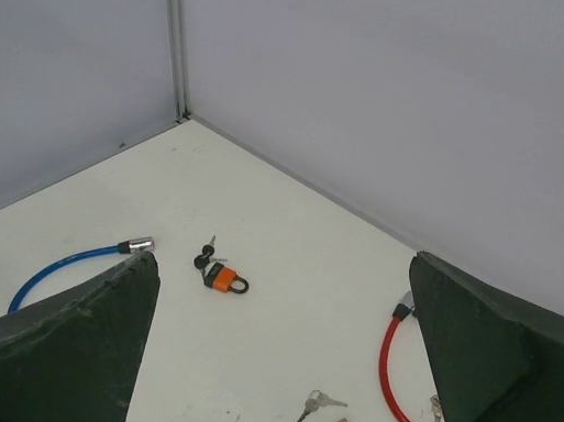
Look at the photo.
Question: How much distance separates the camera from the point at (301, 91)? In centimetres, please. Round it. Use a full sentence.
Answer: Relative to the camera, the point at (301, 91) sits at a depth of 88 cm.

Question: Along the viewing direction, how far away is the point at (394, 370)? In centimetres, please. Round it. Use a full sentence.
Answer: Along the camera's viewing axis, the point at (394, 370) is 66 cm out.

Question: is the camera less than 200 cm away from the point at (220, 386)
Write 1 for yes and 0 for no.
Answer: 1

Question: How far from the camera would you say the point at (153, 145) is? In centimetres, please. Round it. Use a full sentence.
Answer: The point at (153, 145) appears at a camera distance of 102 cm.

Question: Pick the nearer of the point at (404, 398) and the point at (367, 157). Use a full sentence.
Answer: Between the point at (404, 398) and the point at (367, 157), the lens is nearest to the point at (404, 398).

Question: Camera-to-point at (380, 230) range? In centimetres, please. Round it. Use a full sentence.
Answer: Looking through the camera, the point at (380, 230) is about 88 cm away.

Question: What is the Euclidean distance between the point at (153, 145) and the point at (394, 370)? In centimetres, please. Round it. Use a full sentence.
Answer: The real-world distance between the point at (153, 145) and the point at (394, 370) is approximately 72 cm.

